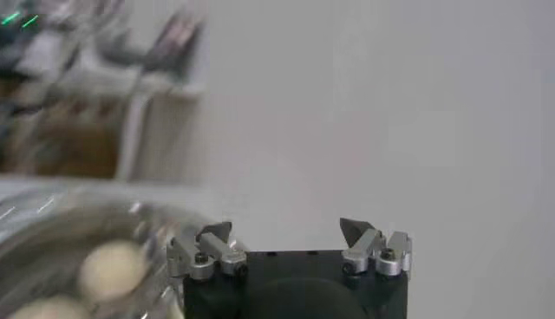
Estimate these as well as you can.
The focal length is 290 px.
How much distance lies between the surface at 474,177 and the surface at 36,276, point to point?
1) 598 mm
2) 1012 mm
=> 1)
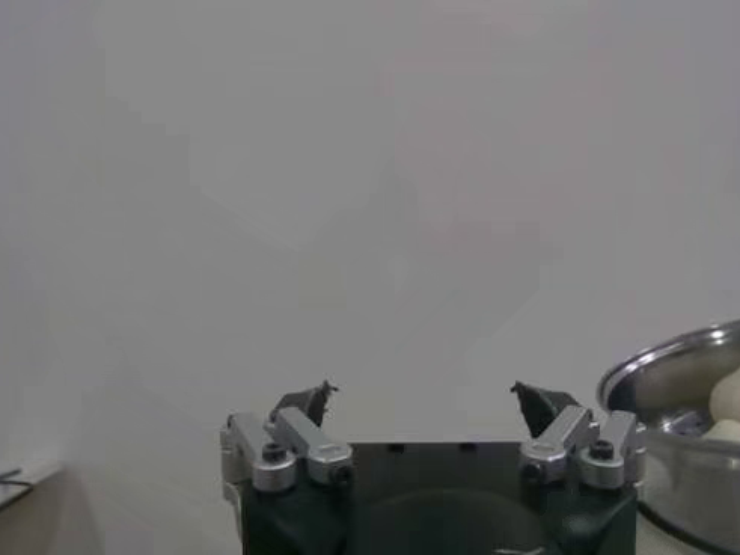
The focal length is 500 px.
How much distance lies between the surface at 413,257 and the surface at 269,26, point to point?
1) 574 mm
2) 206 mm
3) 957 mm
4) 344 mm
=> 4)
